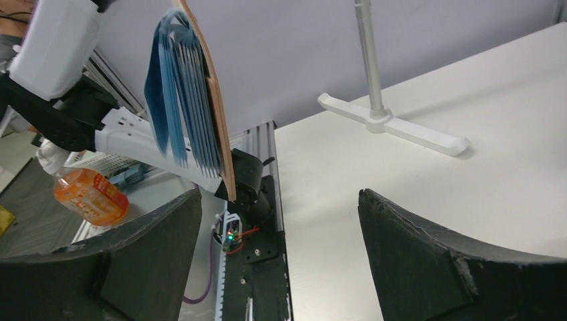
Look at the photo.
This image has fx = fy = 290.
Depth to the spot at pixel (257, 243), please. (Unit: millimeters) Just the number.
522

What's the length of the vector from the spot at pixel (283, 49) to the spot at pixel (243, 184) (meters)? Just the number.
0.369

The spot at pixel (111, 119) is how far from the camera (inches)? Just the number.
16.7

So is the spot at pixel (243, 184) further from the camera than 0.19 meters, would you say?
yes

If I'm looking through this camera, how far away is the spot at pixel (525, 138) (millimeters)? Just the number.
474

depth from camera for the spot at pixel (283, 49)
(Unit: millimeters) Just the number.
673

